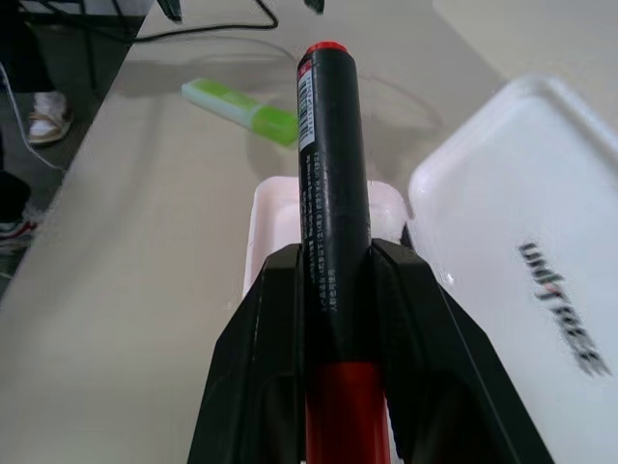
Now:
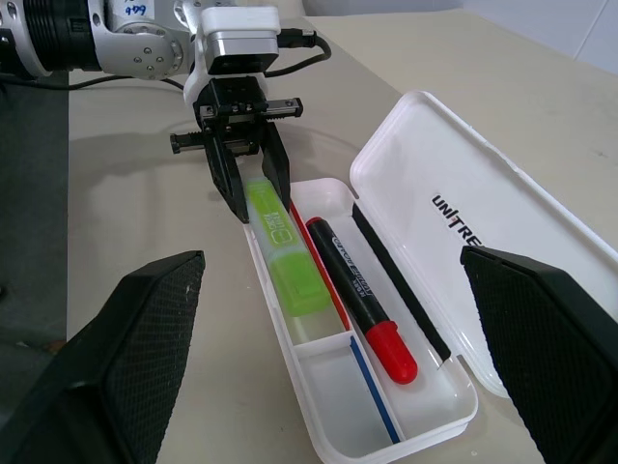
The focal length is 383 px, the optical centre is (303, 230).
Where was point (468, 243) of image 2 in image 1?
[567, 336]
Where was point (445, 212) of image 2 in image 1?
[538, 272]
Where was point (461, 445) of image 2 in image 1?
out of view
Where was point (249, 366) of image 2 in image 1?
[184, 422]
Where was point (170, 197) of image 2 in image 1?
[184, 169]
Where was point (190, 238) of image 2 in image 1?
[185, 223]
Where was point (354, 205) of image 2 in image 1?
[405, 226]
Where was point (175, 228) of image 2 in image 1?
[173, 207]
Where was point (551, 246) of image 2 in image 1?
out of view
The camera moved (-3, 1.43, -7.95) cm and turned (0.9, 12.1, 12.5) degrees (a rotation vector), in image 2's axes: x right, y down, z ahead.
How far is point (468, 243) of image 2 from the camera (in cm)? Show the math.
Same point in image 1: (567, 336)
Lens distortion: small
Corrected for the turn = (567, 336) rotated by (-0.9, -12.1, -12.5) degrees = (477, 285)
Disparity in y = 285 − 243 = 42 px
Pixels from centre = 285 − 230 = 55 px
Depth = (focal length × move down − pixels from centre × move ahead) ÷ disparity = (383 × 1.43 − 55 × (-7.95)) ÷ 42 = (547.69 − (-437.25)) ÷ 42 = 984.94 ÷ 42 = 23.5 cm
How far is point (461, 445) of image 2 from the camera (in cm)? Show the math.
Same point in image 1: out of view, so can't triangulate
Estimated depth ≈ 19.5 cm
